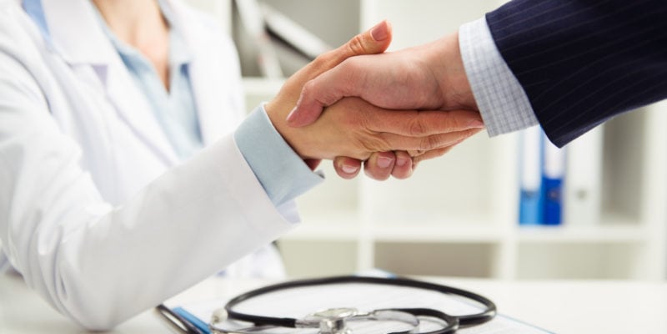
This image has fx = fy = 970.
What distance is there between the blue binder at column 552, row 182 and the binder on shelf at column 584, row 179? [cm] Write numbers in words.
nine centimetres

